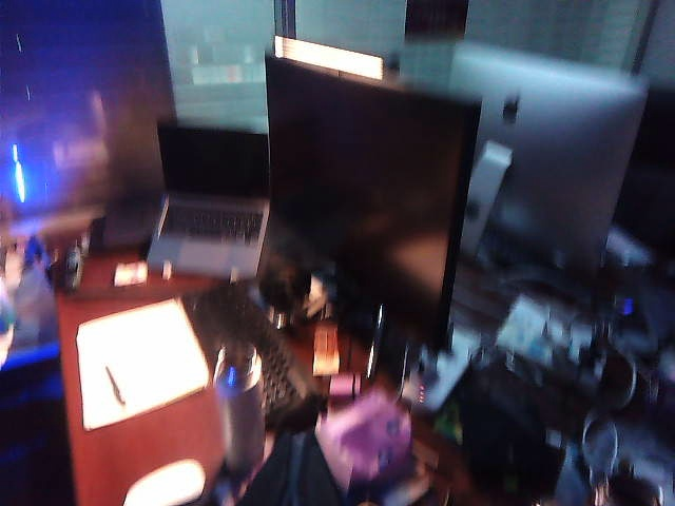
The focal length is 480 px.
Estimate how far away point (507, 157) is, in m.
1.32
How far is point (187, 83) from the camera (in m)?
1.51
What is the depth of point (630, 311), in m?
1.14
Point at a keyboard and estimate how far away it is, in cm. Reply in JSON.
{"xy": [228, 226], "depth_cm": 132.5}
